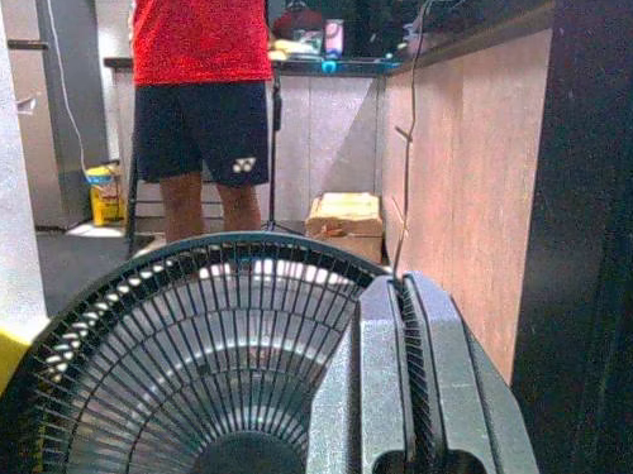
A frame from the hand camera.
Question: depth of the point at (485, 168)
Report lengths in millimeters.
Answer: 666 mm

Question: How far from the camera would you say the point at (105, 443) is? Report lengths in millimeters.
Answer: 354 mm

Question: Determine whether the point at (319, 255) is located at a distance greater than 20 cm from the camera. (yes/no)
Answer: Yes

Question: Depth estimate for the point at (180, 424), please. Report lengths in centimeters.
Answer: 36.0 cm

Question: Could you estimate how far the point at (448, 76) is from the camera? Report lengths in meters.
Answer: 0.896 m

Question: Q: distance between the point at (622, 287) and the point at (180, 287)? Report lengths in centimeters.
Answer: 27.5 cm

